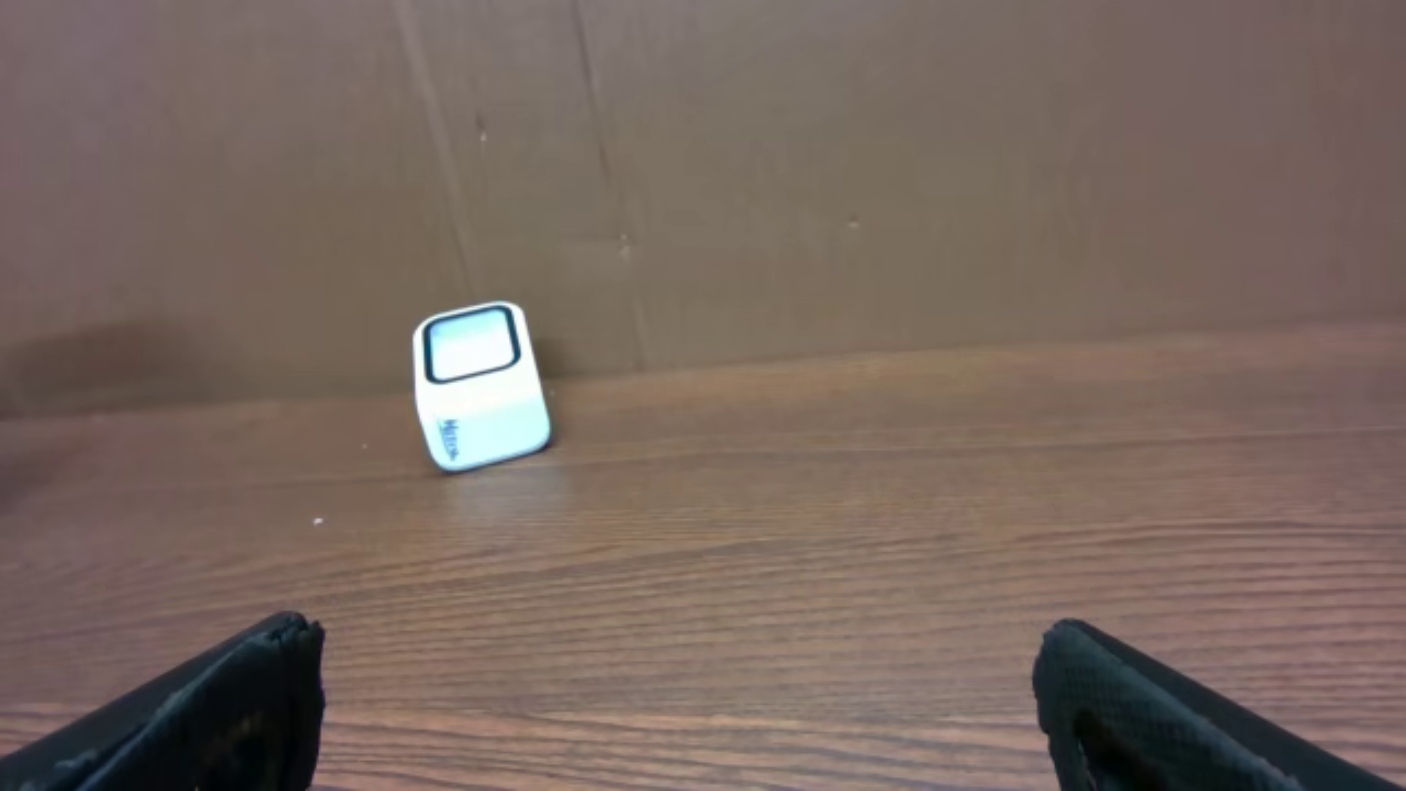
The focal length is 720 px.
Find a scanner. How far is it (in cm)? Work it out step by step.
Location: (477, 385)
Endpoints: (416, 401), (538, 371)
Span in pixels = sqrt((538 - 416)**2 + (401 - 371)**2) = 126 px
True span ~ 8.9 cm
Distance from the camera = focal length * true span / span in pixels = 720 * 8.9 / 126 = 50.9 cm
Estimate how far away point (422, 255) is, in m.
0.65
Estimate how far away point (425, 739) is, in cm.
31.6
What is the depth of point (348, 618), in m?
0.40
